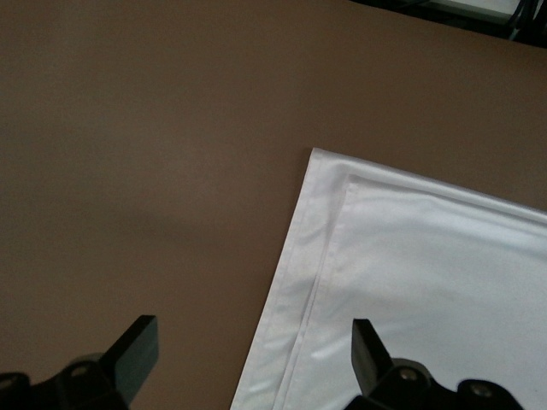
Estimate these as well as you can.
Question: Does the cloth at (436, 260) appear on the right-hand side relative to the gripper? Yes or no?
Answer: Yes.

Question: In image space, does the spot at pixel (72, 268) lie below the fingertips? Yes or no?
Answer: No.

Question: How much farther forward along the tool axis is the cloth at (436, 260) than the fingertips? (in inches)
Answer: About 7 in.

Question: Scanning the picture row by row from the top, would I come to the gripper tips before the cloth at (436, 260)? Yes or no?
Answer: No.

